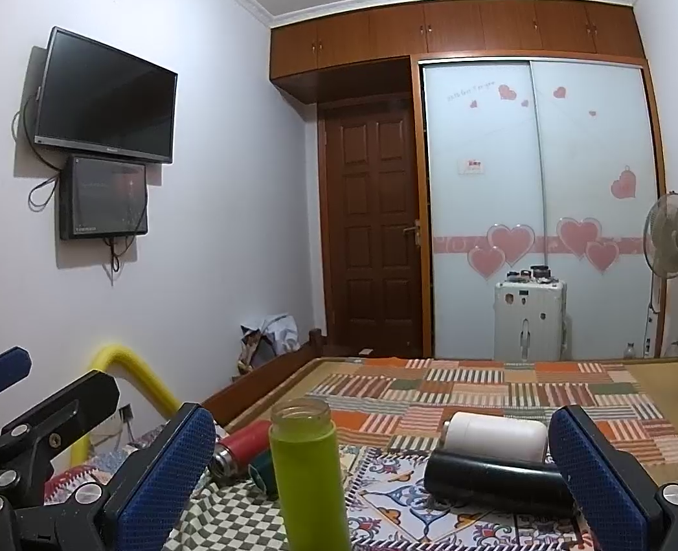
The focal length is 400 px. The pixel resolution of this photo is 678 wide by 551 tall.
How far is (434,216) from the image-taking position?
232.0 centimetres

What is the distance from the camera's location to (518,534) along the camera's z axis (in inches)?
13.10

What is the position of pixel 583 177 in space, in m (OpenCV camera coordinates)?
(1.399, -0.597, 1.962)

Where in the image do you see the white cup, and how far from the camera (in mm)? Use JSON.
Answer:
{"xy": [497, 436], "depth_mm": 441}

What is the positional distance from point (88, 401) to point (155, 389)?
1594 mm

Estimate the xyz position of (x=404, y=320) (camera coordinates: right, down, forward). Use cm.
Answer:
(49.9, 34.2, 303.4)

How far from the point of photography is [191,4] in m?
1.656

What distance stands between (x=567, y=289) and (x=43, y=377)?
2.538 m

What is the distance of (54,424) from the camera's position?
106 mm

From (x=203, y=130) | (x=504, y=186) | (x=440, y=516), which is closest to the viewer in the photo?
(x=440, y=516)

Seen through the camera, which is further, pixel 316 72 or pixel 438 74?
pixel 316 72

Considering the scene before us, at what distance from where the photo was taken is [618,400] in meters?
0.966

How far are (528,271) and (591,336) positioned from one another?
23.98 inches

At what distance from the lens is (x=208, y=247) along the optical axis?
1.984 meters

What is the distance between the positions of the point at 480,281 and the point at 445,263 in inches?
9.18

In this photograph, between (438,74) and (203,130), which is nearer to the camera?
(203,130)

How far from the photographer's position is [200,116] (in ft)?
6.153

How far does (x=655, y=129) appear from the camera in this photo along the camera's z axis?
173.4 centimetres
